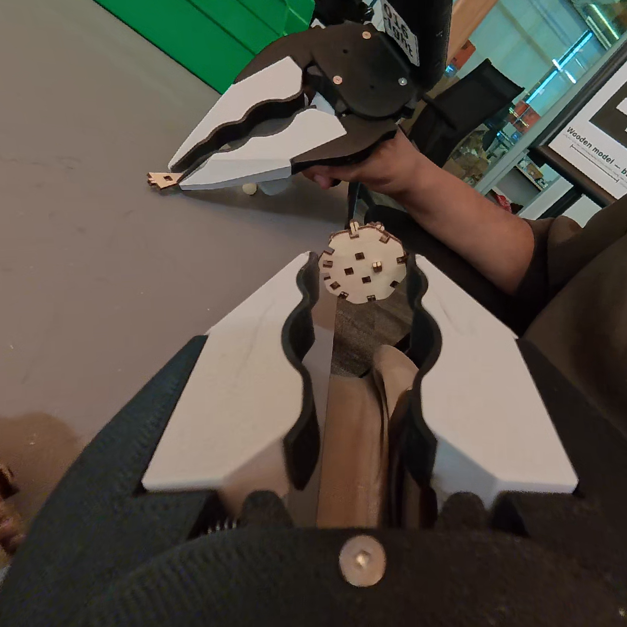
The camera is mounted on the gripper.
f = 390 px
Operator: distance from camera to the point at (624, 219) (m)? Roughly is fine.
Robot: Around 0.30 m.
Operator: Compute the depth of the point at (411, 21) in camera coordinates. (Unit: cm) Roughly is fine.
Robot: It's about 20 cm away.
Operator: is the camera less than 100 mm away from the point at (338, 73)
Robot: No
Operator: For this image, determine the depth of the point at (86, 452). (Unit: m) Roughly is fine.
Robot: The point at (86, 452) sits about 0.08 m away.
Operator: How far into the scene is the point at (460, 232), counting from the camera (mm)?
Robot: The point at (460, 232) sits about 367 mm away.
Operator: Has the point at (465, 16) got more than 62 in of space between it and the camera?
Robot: Yes
